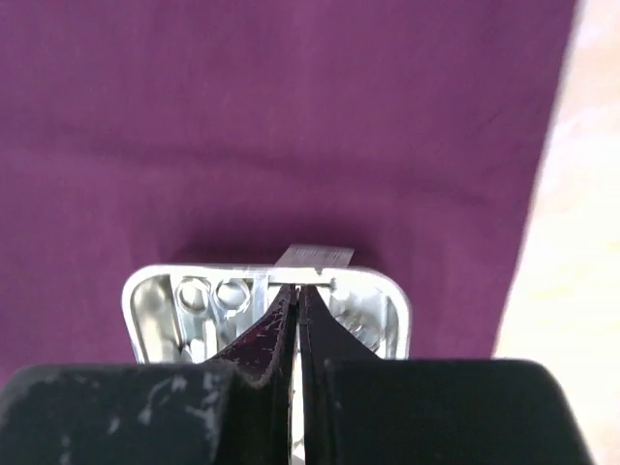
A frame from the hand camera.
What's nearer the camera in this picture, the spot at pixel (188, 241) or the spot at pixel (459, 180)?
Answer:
the spot at pixel (459, 180)
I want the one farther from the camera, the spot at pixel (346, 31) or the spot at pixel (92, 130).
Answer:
the spot at pixel (92, 130)
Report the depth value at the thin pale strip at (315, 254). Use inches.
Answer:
8.7 inches
